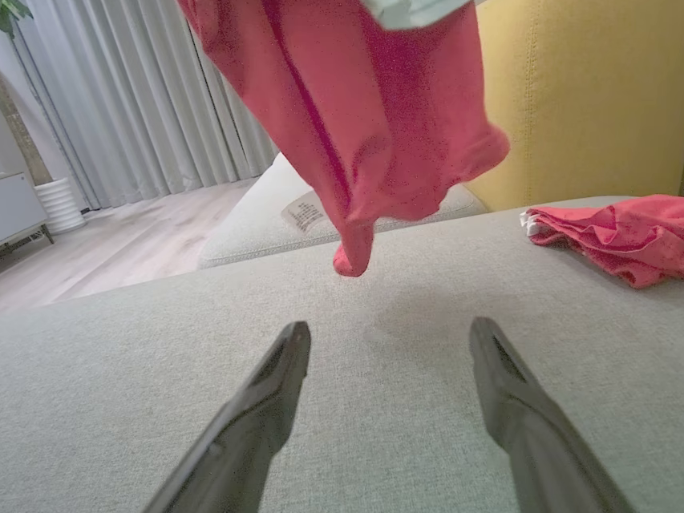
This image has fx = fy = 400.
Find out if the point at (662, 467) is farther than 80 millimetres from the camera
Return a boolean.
true
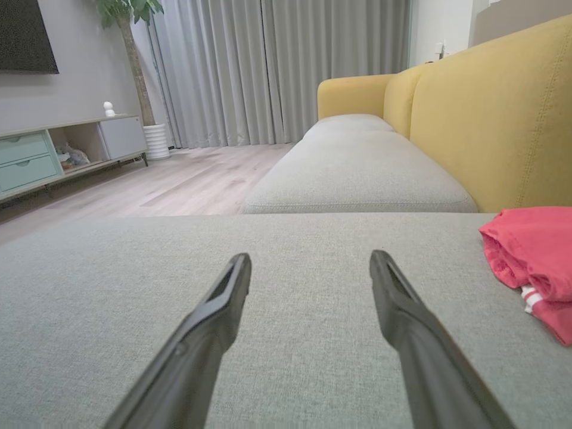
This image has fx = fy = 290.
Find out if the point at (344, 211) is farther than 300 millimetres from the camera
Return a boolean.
true
